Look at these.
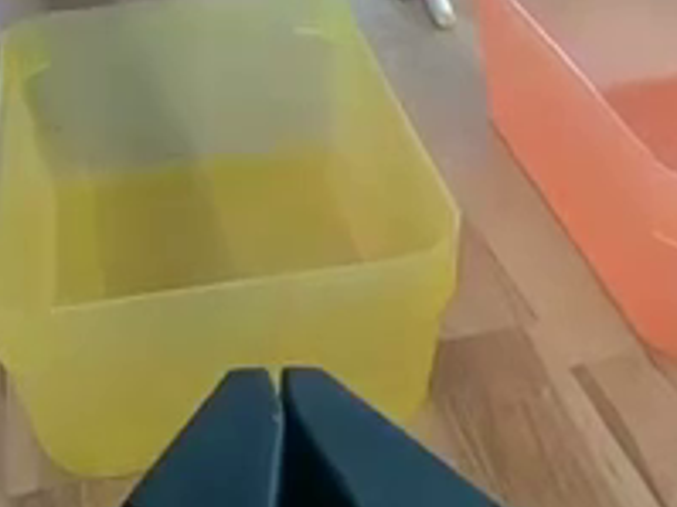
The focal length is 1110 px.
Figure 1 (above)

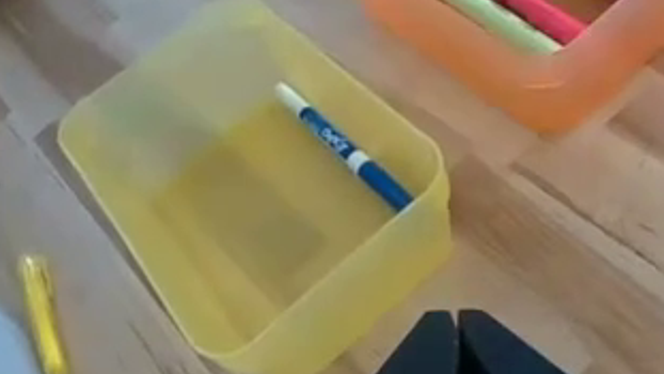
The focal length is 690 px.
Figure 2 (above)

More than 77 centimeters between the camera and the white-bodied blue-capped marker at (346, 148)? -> no
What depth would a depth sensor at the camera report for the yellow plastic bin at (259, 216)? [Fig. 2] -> 38.0 centimeters
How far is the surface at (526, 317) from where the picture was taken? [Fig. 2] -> 29.8 centimeters
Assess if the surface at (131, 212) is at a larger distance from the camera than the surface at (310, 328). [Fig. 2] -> yes
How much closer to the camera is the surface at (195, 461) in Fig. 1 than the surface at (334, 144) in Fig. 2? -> 29.5 centimeters
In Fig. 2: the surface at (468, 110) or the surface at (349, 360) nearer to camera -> the surface at (349, 360)
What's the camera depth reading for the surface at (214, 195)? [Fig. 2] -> 40.0 centimeters
